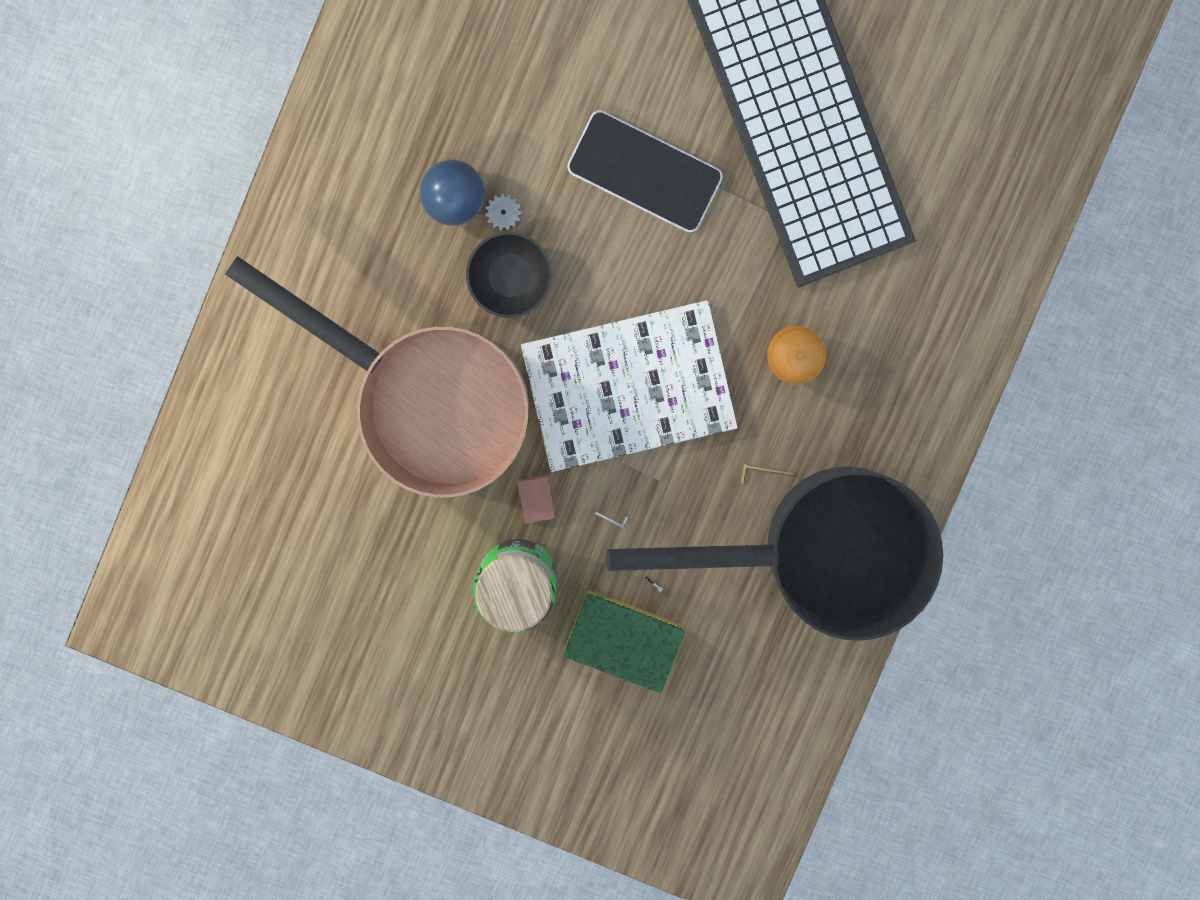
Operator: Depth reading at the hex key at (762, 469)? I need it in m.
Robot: Close to 2.01 m.
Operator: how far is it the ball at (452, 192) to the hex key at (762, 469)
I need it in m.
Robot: 0.43 m
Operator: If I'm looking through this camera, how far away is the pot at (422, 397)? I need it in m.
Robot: That's 2.00 m.
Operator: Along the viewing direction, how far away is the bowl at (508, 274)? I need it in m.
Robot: The bowl at (508, 274) sits about 1.99 m away.
